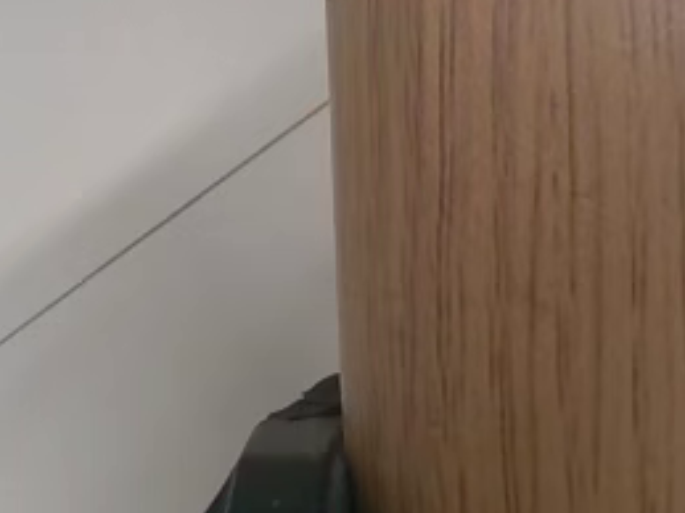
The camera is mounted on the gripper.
Is the gap between the camera and the point at [366, 72] smaller than 5.4 cm?
No.
Find the distance between the point at [247, 194] and the point at [601, 40].
21.9 cm.
Depth-wise, which is further back, the point at [247, 194] or the point at [485, 318]?
The point at [247, 194].
From the camera, how far is the point at [482, 339]?
7.5 cm.
Quick one: depth of the point at [601, 40]?
7.7 cm.
What's the as-the-crow-flies distance from the point at [382, 56] to the point at [366, 72]?
0.2 cm.
If I'm looking through this camera, how far away is the point at [382, 56]?
8.1 cm.
Give me the depth of the point at [577, 59].
7.7 cm.
